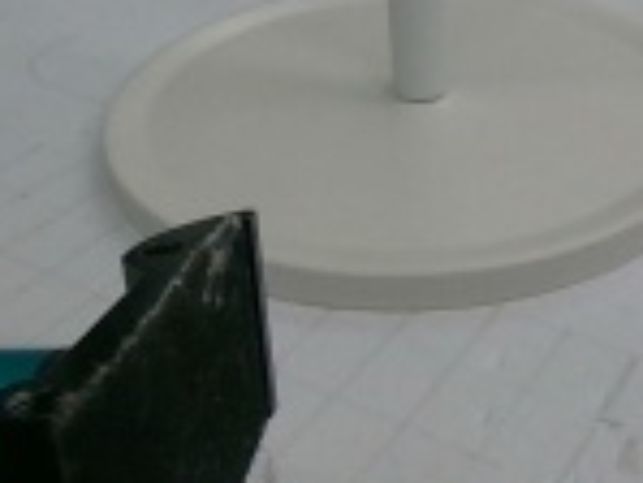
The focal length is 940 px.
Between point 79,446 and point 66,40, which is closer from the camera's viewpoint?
point 79,446

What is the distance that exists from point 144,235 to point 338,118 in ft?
0.24

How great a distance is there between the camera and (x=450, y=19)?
38.0 centimetres

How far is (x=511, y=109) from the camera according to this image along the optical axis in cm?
31.3

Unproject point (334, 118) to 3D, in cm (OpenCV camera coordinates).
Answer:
(0.6, -4.1, 31.8)

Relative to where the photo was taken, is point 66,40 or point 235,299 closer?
point 235,299

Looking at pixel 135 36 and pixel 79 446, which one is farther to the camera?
pixel 135 36

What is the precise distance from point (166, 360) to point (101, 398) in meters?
0.01

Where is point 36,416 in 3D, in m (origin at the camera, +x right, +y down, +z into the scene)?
(-0.018, 0.012, 0.069)

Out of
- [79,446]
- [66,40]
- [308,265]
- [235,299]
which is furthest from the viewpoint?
[66,40]

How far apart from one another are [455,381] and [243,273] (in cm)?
13.8

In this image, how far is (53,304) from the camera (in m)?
0.27

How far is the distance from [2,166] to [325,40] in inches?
4.85

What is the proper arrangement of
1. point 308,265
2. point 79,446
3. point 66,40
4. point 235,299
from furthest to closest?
point 66,40 → point 308,265 → point 235,299 → point 79,446

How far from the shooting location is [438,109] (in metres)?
0.32

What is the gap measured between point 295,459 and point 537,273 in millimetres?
81

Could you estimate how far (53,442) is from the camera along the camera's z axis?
68 millimetres

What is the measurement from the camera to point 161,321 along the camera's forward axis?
83 millimetres

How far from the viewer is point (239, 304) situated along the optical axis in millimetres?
98

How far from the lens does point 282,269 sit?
0.26 m

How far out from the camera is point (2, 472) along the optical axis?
0.07 meters

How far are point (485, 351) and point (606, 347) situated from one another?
31mm

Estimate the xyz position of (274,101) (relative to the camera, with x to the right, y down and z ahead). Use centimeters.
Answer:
(-1.5, -4.9, 33.4)
